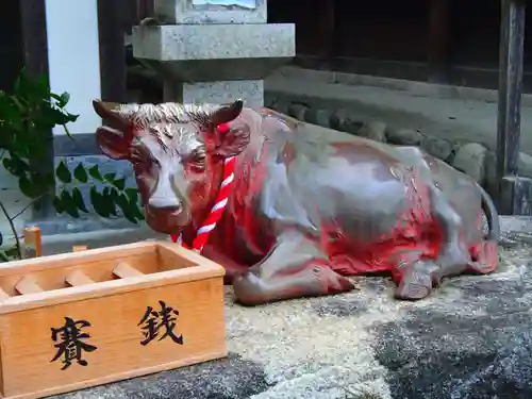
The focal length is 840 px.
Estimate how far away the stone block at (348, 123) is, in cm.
692.8
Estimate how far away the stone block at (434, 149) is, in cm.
564.8
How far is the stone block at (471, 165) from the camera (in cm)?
528.1
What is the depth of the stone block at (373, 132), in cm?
631.6
